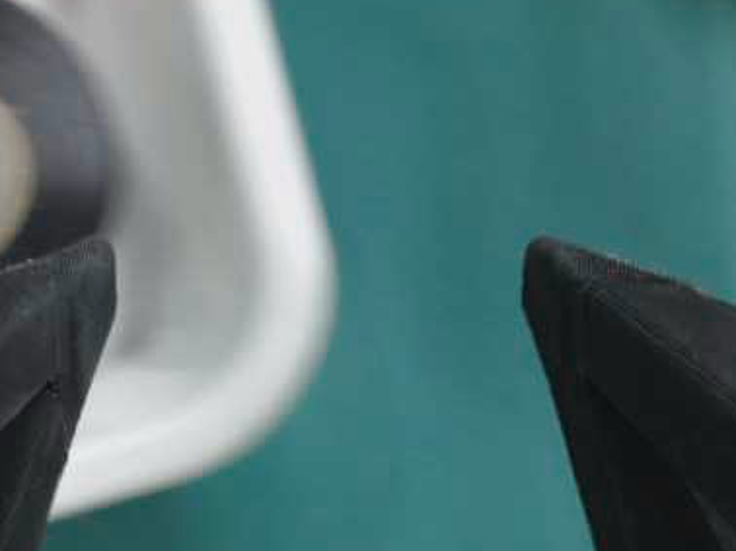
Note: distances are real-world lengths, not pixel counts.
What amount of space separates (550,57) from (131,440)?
0.11 m

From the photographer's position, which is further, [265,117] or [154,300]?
[154,300]

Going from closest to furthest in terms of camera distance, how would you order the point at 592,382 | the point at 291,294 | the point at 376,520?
the point at 592,382
the point at 291,294
the point at 376,520

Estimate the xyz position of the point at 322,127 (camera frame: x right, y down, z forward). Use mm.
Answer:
(-9, -29, 242)

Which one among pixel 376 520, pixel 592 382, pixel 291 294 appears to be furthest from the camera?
pixel 376 520

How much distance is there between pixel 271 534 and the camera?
0.762ft

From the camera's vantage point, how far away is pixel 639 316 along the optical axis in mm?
125

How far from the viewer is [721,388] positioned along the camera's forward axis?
4.09 inches

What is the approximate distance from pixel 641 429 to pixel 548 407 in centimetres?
11.7

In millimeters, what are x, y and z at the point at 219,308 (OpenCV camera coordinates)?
(-27, 6, 227)

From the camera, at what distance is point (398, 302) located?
238 mm

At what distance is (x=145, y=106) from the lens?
0.784 ft

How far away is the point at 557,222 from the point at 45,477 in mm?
128

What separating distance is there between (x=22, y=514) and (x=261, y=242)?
0.248 feet

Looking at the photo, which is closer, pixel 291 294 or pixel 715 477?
pixel 715 477

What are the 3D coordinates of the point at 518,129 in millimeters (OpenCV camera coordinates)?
(29, -28, 243)

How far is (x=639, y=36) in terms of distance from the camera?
24.5cm

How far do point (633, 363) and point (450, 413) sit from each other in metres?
0.12

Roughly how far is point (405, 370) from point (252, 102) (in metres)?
0.06

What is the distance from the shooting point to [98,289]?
0.519 ft

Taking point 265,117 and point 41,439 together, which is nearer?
point 41,439

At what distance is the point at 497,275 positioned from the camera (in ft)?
0.78

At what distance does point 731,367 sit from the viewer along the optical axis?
0.11m
